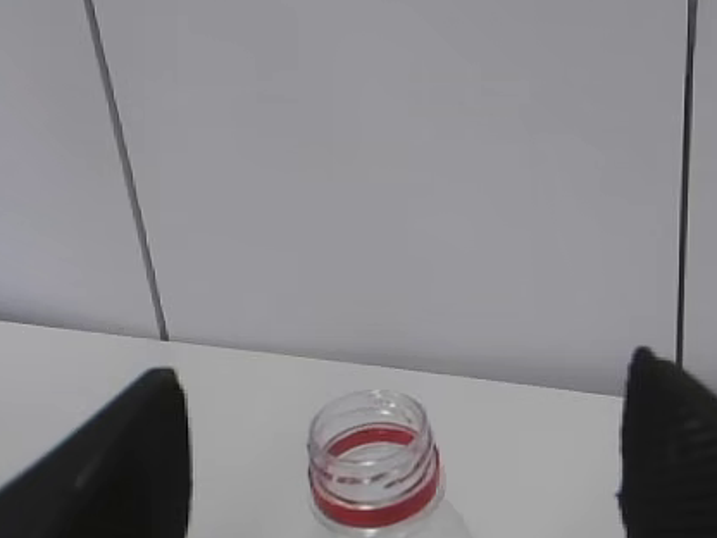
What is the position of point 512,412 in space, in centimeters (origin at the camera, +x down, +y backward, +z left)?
(9.7, -56.9, -10.4)

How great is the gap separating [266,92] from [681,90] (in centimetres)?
27.6

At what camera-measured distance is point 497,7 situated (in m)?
0.501

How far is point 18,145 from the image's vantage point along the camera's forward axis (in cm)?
70.5

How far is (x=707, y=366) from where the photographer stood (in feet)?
1.821

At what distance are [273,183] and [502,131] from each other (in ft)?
0.593

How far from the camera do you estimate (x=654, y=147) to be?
501mm

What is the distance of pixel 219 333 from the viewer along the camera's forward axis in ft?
2.345

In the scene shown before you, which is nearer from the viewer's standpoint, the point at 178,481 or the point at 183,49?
the point at 178,481

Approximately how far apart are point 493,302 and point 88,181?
0.339 metres

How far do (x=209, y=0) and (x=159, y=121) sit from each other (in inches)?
4.20

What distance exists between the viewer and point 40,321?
0.798 m

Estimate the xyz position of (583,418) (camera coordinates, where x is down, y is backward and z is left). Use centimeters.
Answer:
(9.8, -55.3, -14.8)

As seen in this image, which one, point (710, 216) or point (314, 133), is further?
point (314, 133)

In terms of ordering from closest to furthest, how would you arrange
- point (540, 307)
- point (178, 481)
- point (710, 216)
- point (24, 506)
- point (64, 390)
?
1. point (24, 506)
2. point (178, 481)
3. point (710, 216)
4. point (540, 307)
5. point (64, 390)

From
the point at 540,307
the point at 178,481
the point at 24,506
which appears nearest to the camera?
the point at 24,506

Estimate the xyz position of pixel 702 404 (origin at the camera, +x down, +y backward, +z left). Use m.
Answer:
(0.016, -0.100, -0.041)

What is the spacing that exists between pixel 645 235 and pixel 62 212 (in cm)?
46.9

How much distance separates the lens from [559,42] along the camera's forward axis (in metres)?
0.496

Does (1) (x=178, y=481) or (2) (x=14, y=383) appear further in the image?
(2) (x=14, y=383)

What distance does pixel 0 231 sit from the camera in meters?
0.761

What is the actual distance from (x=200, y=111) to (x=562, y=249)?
0.911ft

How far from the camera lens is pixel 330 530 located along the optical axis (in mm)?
200
